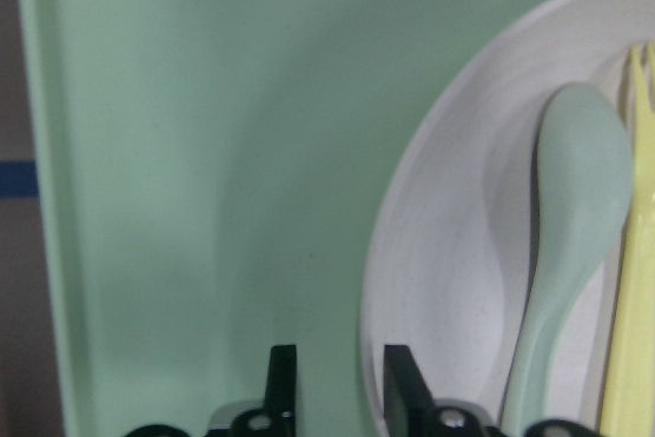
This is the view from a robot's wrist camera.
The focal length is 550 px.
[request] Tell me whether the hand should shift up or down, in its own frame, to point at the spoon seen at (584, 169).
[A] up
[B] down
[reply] A
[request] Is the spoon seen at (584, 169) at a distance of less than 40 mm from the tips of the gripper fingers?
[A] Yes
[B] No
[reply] B
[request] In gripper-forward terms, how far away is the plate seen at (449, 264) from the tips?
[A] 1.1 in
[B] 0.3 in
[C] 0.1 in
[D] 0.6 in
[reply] A
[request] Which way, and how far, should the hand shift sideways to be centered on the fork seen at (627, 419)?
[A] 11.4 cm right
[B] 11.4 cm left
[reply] A
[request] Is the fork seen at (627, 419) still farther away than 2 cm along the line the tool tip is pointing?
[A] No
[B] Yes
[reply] B
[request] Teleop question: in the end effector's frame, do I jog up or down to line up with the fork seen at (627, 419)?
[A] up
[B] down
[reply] B
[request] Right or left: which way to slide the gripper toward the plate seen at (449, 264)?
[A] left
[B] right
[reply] B
